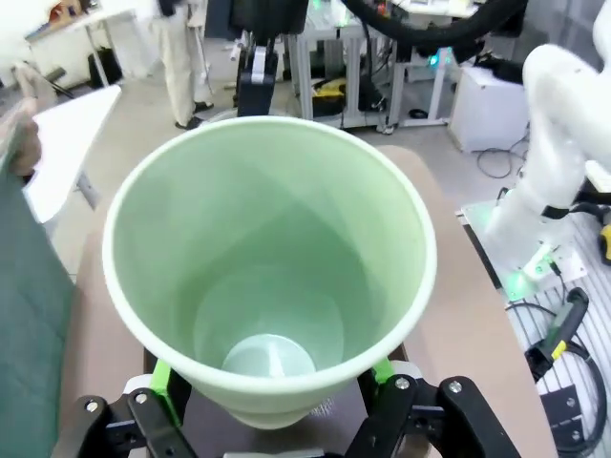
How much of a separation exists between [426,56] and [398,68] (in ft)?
2.168

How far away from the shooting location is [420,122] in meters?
2.148

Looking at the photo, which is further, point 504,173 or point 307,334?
point 504,173

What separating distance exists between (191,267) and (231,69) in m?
3.028

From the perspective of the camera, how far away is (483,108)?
5.454 ft

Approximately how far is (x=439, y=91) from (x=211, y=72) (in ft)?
6.251

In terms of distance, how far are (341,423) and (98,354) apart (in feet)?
1.054

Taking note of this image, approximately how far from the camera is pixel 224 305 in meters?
0.180

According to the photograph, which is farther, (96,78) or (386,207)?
(96,78)

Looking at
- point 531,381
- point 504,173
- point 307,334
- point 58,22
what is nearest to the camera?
point 307,334

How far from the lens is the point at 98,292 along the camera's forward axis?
0.455 meters

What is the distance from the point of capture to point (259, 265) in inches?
6.83

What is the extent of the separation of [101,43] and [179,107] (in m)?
1.459

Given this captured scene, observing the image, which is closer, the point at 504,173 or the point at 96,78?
the point at 504,173

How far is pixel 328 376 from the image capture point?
0.069m

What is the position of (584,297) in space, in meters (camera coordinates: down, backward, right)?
(0.111, -0.477, 0.531)

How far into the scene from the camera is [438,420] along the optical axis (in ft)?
0.313

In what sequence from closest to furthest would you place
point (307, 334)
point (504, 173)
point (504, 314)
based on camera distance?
point (307, 334), point (504, 314), point (504, 173)

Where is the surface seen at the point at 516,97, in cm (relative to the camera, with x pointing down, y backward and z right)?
(-79.8, -159.4, 125.5)

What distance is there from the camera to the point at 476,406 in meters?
0.087

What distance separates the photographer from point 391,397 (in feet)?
0.323

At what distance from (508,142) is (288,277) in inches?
88.11

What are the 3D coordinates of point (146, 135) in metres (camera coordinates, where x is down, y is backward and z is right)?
(-0.728, -2.239, -1.077)
